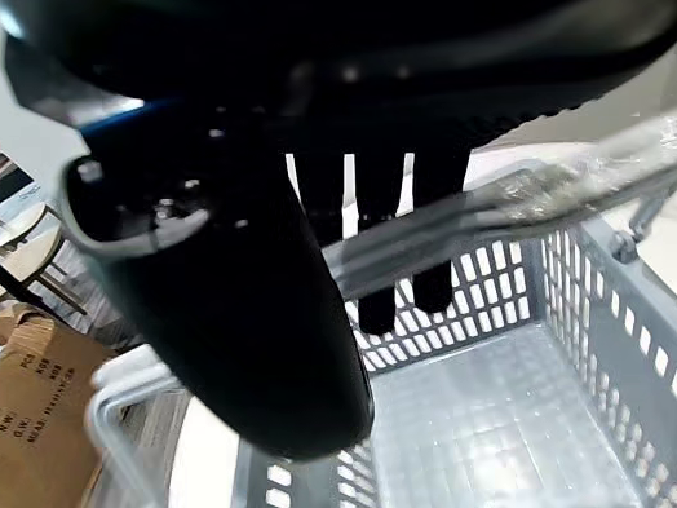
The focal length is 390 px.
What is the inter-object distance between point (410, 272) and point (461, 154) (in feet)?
0.113

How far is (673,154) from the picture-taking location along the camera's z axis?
4.02 inches

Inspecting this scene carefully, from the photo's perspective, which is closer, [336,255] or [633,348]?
[336,255]

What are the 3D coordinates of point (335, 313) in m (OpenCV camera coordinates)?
(-0.001, 0.011, 0.070)

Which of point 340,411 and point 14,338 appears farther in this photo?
point 14,338

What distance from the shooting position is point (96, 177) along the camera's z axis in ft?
0.189

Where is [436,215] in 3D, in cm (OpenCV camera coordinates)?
(2.7, -1.1, 10.8)

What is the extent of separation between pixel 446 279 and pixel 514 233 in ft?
0.088

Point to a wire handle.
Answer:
(583,184)

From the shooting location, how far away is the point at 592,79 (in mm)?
61

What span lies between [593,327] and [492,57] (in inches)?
10.73

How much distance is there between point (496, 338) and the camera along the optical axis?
1.316ft

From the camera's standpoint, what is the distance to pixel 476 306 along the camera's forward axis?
38.9cm

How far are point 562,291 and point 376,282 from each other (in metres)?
0.260

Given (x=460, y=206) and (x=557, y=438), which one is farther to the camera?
(x=557, y=438)

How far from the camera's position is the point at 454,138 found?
0.077 m

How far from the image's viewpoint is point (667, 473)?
224 millimetres

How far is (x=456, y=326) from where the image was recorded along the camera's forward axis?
1.323ft
